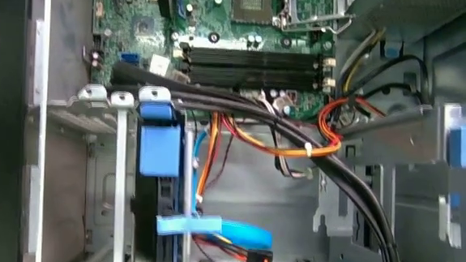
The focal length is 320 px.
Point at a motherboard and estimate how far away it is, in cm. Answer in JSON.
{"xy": [240, 31], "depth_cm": 32.4}
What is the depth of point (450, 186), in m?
0.179
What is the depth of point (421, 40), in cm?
34.7
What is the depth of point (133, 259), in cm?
18.0
